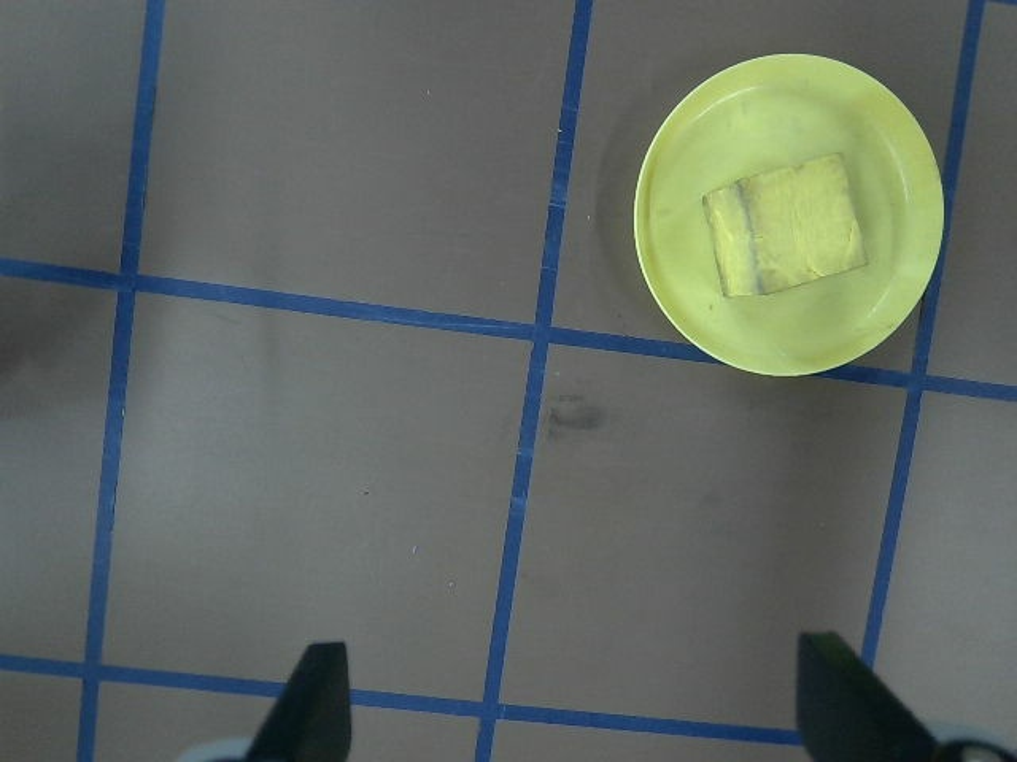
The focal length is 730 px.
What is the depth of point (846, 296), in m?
0.446
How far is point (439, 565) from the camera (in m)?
0.451
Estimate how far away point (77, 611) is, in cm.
44.1
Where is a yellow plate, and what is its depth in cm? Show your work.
Position in the image: (771, 111)
Edge pixels: (676, 326), (900, 103)
Span in pixels = √((900 - 676)² + (326 - 103)²) = 316 px
True span ≈ 18.2 cm
Depth = focal length × true span / span in pixels = 730 × 18.2 / 316 = 42.0 cm
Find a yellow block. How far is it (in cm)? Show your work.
Position in the image: (782, 223)
Edge pixels: (713, 247), (853, 209)
Span in pixels = √((853 - 713)² + (247 - 209)²) = 145 px
True span ≈ 7.5 cm
Depth = focal length × true span / span in pixels = 730 × 7.5 / 145 = 37.8 cm
